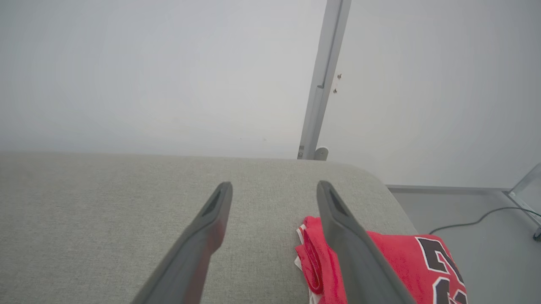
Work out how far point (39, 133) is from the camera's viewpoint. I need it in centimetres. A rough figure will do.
It's about 52 cm away.

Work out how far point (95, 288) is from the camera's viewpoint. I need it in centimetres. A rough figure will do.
It's about 21 cm away.

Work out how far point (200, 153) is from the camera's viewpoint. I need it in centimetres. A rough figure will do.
It's about 60 cm away.

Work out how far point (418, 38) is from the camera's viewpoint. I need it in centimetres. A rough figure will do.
It's about 53 cm away.

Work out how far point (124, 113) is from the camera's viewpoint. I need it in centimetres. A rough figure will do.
It's about 52 cm away.

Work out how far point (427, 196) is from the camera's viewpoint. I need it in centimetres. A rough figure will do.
It's about 93 cm away.

